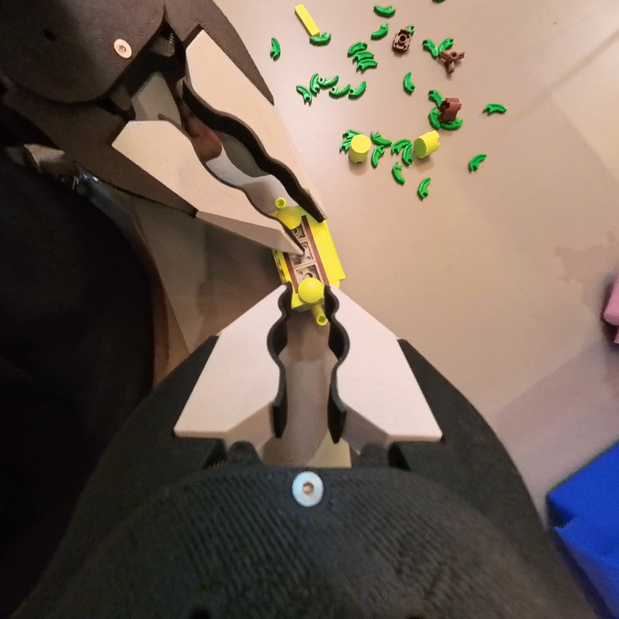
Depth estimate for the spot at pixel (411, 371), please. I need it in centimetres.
The spot at pixel (411, 371) is at a depth of 8.0 centimeters.
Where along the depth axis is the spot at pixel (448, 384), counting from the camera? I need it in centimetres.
The spot at pixel (448, 384) is at a depth of 7.6 centimeters.
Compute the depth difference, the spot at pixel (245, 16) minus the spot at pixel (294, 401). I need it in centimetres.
The range offset of the spot at pixel (245, 16) beyond the spot at pixel (294, 401) is 3.7 centimeters.
